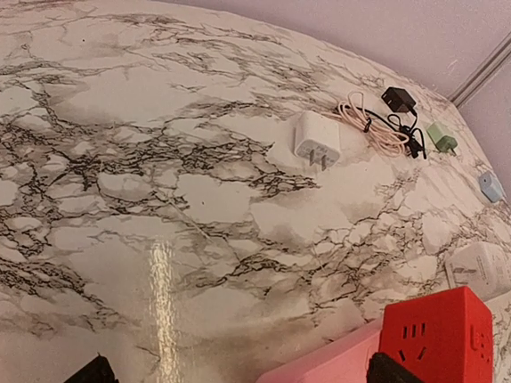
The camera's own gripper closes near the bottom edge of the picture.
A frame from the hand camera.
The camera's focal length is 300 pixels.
left or right for the white square socket adapter at (316,144)
right

Along the approach direction, how far is the red cube socket at (439,334) past the fingertips, in inches? Just the number.
1.2

Tell me whether the red cube socket at (439,334) sits left of the fingers. Write 1 for yes and 0 for no.
0

Give me the range from the camera to the white square socket adapter at (316,144). (in inches) Just the number.
10.0

